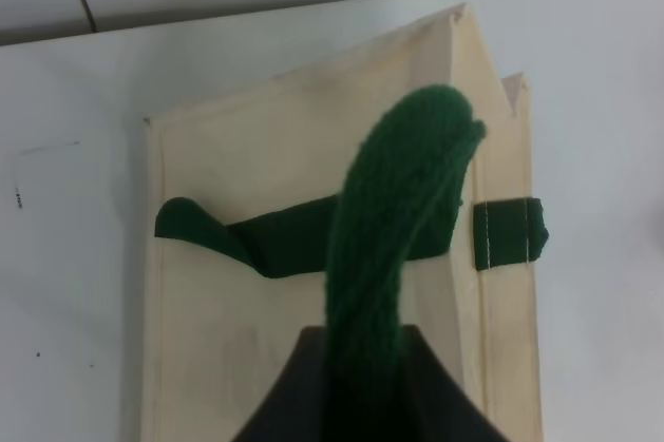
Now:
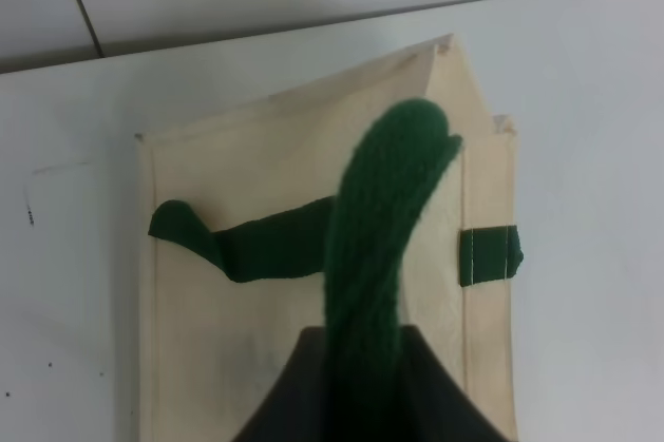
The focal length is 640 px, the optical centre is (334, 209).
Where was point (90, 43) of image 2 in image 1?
[83, 17]
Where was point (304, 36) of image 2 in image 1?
[310, 10]
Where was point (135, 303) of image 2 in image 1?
[135, 291]
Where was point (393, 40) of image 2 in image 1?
[404, 14]
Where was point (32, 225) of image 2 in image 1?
[22, 210]
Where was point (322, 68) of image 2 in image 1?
[329, 44]
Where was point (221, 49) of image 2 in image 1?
[222, 23]
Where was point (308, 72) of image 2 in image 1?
[315, 48]
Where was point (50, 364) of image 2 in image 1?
[48, 355]
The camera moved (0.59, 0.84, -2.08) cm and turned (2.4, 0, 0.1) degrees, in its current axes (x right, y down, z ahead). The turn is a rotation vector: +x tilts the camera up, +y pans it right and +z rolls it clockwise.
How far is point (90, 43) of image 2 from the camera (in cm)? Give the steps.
Same point in image 1: (83, 17)
Lens distortion: small
With the camera's turn undone = (83, 17) rotated by (-2.4, 0, -0.1) degrees = (86, 46)
Parallax in x = 86 - 90 = -4 px, too small to triangulate
Depth ≈ 51.6 cm
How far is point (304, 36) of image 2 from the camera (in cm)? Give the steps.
Same point in image 1: (310, 10)
Lens distortion: small
With the camera's turn undone = (310, 10) rotated by (-2.4, 0, -0.1) degrees = (310, 39)
Parallax in x = 310 - 304 = 6 px, too small to triangulate
Depth ≈ 52.9 cm
